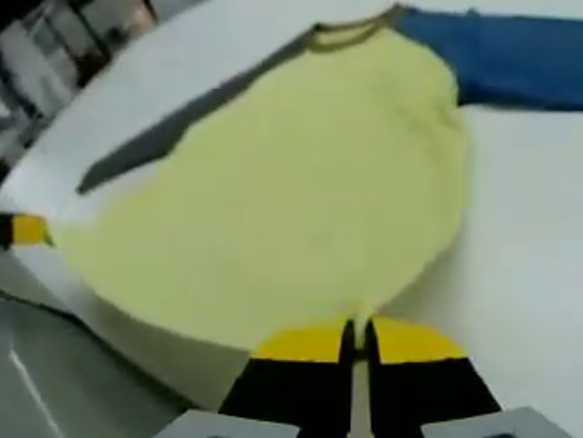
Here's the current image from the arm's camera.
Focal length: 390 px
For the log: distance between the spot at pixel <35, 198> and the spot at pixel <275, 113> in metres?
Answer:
0.747 metres.
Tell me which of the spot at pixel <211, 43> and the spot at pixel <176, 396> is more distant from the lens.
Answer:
The spot at pixel <211, 43>.
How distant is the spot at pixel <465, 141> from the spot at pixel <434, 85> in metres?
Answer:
0.074 metres.
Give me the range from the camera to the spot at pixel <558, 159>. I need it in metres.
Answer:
0.187 metres.
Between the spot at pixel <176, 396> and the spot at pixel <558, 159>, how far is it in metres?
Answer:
0.287 metres.
